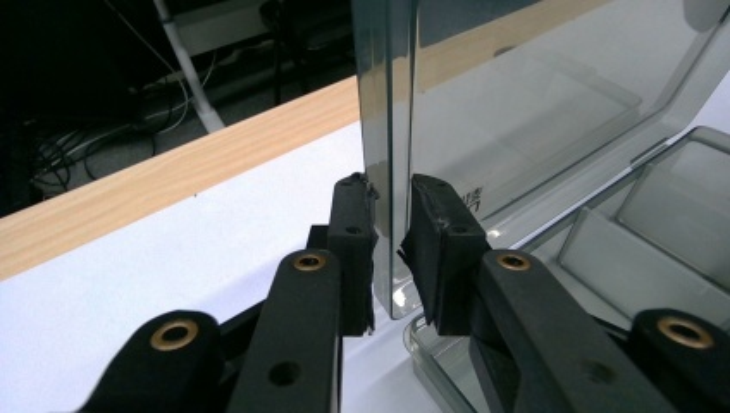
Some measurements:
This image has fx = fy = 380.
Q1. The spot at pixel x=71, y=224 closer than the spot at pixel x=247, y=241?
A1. No

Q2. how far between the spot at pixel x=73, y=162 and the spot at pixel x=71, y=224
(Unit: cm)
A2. I get 137.5 cm.

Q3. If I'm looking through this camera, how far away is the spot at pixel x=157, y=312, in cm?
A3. It's 19.2 cm away.

